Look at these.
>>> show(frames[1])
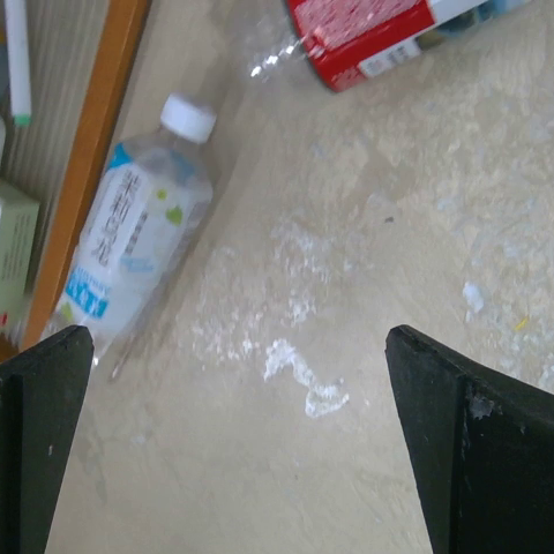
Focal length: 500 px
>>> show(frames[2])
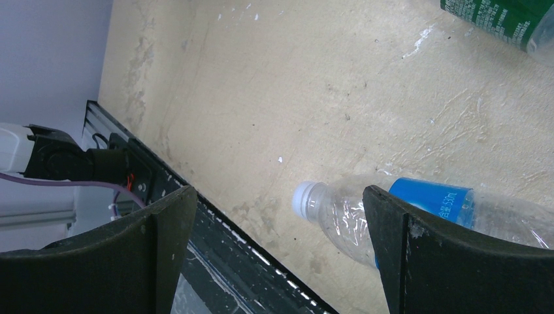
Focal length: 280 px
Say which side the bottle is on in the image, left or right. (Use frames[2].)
right
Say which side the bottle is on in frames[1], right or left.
left
